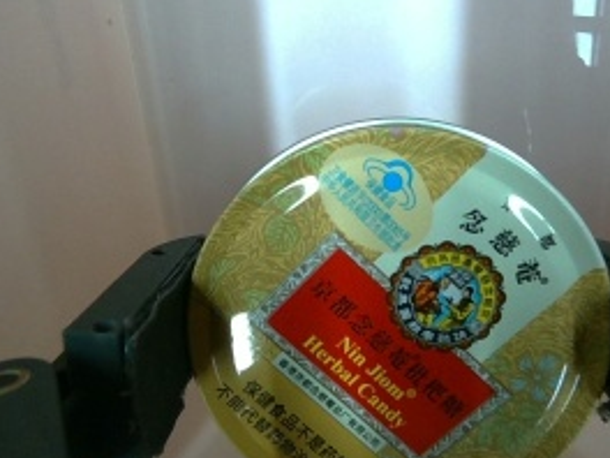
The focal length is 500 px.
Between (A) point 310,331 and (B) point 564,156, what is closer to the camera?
(A) point 310,331

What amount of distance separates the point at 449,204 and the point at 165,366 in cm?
4.6

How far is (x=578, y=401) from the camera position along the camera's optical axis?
0.07m

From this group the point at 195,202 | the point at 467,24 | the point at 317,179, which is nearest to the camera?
the point at 317,179

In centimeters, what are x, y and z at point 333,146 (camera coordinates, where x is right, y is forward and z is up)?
(0.4, 7.3, 1.2)

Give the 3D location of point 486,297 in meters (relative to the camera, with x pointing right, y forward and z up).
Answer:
(0.027, 0.072, -0.010)

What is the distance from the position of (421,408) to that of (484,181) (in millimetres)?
37

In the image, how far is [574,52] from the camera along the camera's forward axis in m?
0.14

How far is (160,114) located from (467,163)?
109mm

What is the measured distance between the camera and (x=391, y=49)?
0.462ft

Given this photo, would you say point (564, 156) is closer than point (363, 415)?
No

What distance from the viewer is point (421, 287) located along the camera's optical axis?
0.07 meters

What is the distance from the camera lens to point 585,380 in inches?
2.91

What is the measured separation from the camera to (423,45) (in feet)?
0.46

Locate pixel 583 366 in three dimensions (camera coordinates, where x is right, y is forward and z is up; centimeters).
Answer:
(4.3, 7.3, -2.1)

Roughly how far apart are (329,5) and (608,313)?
0.11 meters

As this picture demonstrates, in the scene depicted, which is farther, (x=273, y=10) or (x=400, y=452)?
(x=273, y=10)

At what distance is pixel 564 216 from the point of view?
69mm

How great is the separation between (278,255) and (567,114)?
111 mm

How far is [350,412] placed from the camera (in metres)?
0.08

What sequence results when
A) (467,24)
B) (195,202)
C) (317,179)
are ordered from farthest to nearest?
(195,202) → (467,24) → (317,179)

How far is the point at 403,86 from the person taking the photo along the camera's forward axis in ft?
0.47

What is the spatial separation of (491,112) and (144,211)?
110 mm
